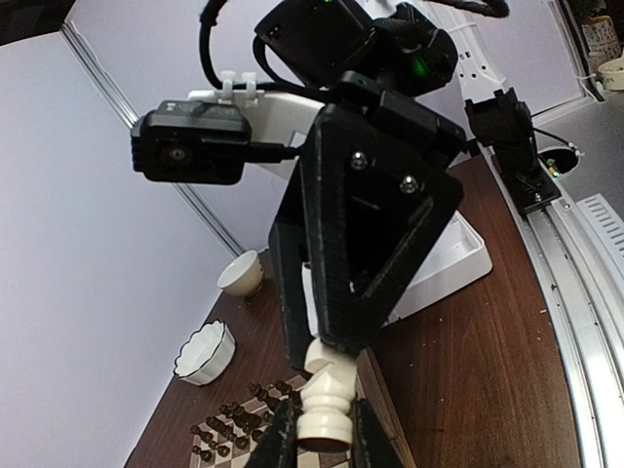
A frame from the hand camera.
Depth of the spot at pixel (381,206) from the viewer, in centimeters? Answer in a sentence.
The camera sees the spot at pixel (381,206) at a depth of 12.4cm.
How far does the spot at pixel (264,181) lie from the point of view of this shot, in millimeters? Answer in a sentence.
The spot at pixel (264,181) is at a depth of 837mm.
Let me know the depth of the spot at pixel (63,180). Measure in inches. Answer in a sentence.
The distance between the lens and the spot at pixel (63,180) is 23.4in.
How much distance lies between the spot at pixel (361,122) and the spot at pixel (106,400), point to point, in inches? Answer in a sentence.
The vector from the spot at pixel (361,122) to the spot at pixel (106,400) has a length of 27.7in.
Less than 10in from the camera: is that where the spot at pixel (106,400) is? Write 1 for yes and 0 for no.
0
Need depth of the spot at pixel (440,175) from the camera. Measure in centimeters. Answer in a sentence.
The spot at pixel (440,175) sits 12.4cm from the camera.
